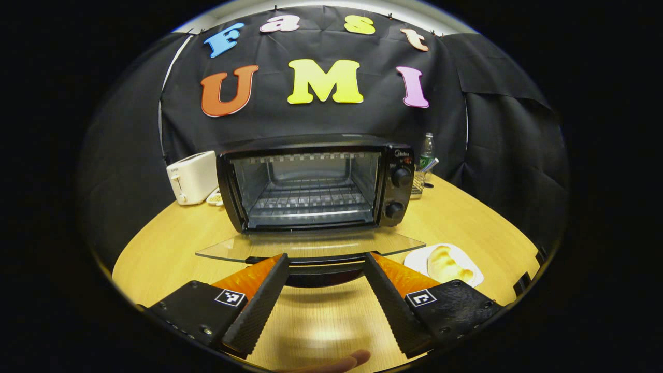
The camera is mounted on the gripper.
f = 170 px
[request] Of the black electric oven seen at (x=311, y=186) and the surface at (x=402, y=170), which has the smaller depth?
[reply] The surface at (x=402, y=170) is closest.
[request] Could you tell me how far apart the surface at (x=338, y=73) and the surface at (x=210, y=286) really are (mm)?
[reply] approx 809 millimetres
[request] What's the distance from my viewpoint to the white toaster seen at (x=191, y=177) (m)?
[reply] 0.365 metres.
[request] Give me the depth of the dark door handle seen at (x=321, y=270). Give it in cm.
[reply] Looks like 13.7 centimetres.
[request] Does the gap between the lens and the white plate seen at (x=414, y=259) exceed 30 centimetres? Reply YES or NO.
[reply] NO
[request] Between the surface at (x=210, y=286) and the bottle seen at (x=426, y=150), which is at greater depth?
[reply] The bottle seen at (x=426, y=150) is the farther one.
